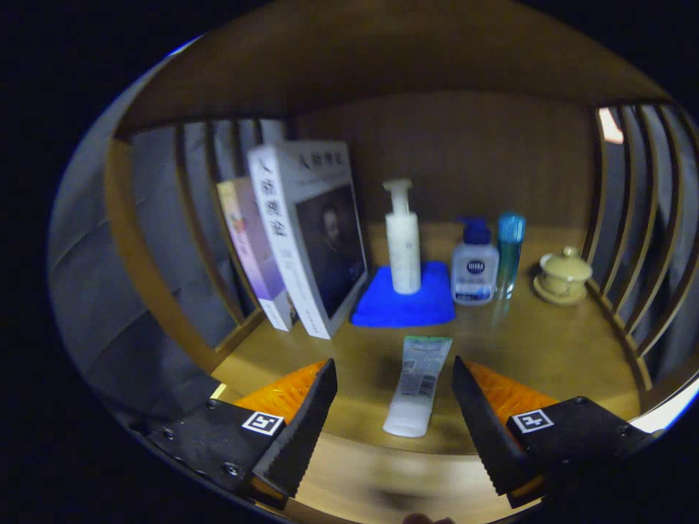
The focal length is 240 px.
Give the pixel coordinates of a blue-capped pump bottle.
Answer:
(475, 266)

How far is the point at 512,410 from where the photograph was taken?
66 mm

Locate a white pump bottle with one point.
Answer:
[403,243]

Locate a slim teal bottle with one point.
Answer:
(510, 252)

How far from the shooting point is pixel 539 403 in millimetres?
63

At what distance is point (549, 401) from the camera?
0.202 ft

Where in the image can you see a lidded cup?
(564, 275)

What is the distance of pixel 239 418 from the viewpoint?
6.9 cm

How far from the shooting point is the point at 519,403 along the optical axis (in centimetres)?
6.9
